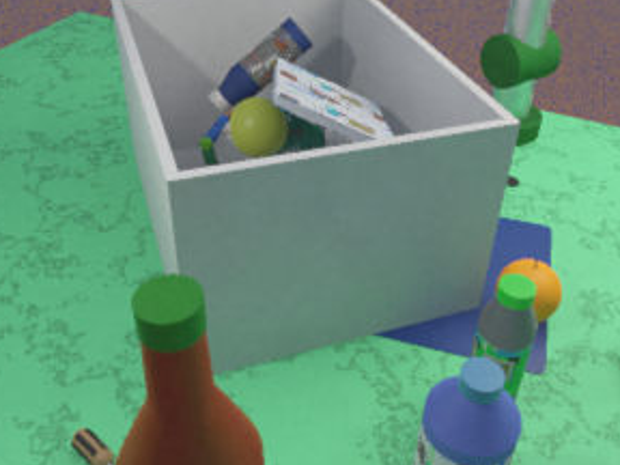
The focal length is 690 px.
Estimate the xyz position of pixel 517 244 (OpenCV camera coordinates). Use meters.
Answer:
(0.244, 0.014, 0.797)

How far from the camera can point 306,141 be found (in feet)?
2.446

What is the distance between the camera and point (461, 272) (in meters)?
0.672

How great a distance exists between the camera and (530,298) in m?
0.546

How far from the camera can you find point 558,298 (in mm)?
669

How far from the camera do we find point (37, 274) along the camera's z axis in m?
0.747

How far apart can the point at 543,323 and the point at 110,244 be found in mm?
479

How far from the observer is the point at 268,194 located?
1.762 ft

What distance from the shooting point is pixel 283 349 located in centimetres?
65.4

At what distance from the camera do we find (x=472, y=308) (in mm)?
714

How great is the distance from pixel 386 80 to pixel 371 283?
28.2 centimetres

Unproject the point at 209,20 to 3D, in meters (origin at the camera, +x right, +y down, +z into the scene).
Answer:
(-0.123, -0.262, 0.840)

